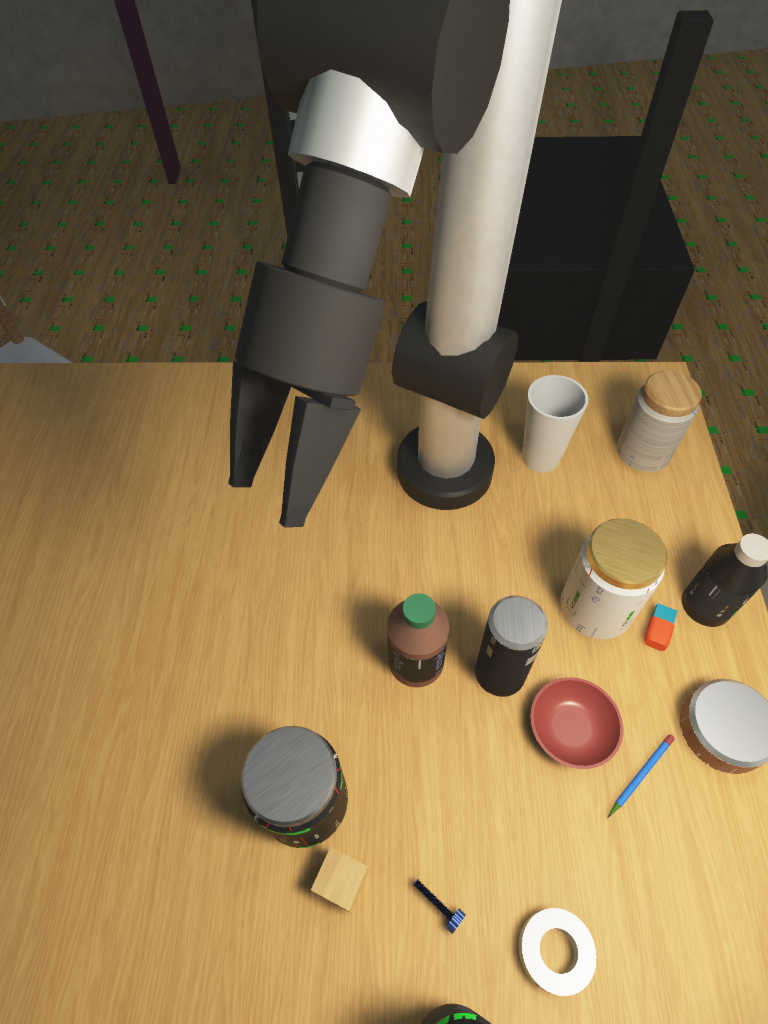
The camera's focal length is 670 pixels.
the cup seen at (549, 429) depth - 773 millimeters
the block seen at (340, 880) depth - 571 millimeters
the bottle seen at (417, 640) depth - 620 millimeters
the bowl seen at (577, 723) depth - 672 millimeters
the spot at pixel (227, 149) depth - 3068 millimeters
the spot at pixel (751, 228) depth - 2662 millimeters
